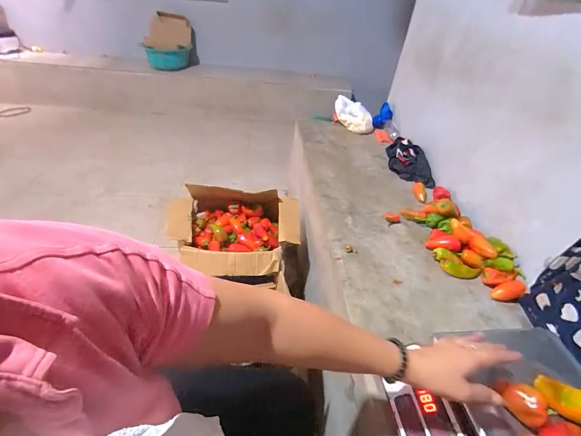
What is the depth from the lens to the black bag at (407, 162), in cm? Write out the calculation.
Edge pixels: (387, 146), (435, 185)
Physical span across the line of sight ≈ 23.9 cm
Span in pixels = √((435 - 387)² + (185 - 146)²) = 62 px
Focal length ≈ 300 px
Depth = focal length · physical span / span in pixels = 300 · 23.9 / 62 = 115.6 cm
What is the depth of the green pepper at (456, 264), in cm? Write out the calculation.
Edge pixels: (432, 251), (475, 278)
Physical span across the line of sight ≈ 12.9 cm
Span in pixels = √((475 - 432)² + (278 - 251)²) = 51 px
Depth = focal length · physical span / span in pixels = 300 · 12.9 / 51 = 75.9 cm
